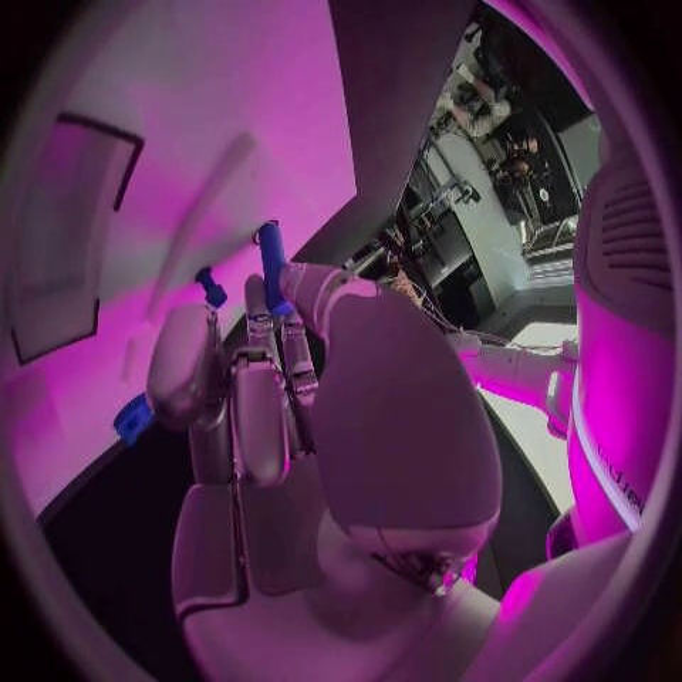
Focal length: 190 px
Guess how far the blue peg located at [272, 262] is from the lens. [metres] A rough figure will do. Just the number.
0.12

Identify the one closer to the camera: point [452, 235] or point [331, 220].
point [331, 220]

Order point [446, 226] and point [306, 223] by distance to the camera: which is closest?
point [306, 223]

